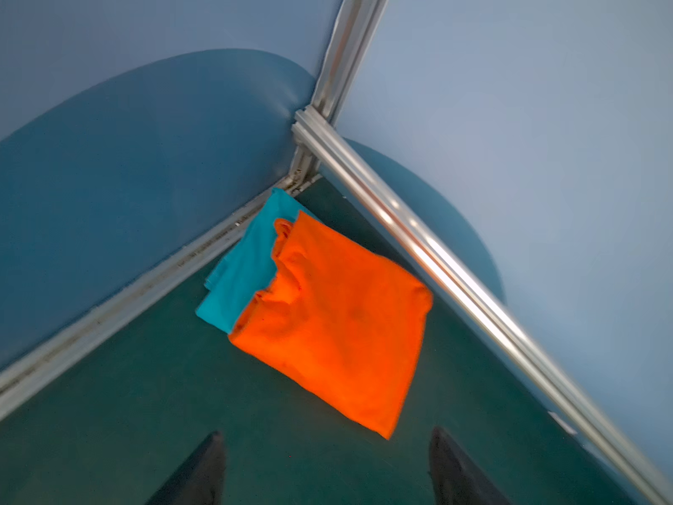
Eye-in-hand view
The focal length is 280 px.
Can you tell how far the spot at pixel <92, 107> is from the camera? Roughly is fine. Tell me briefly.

The camera is 0.18 m from the spot at pixel <92, 107>.

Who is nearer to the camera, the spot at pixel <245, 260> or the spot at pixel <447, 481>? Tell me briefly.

It's the spot at pixel <447, 481>.

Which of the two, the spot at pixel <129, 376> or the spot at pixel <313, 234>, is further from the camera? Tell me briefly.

The spot at pixel <313, 234>.

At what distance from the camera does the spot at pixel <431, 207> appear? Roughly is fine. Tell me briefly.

Depth: 0.42 m.

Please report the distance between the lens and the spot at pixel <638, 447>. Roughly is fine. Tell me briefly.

Maybe 0.42 m.

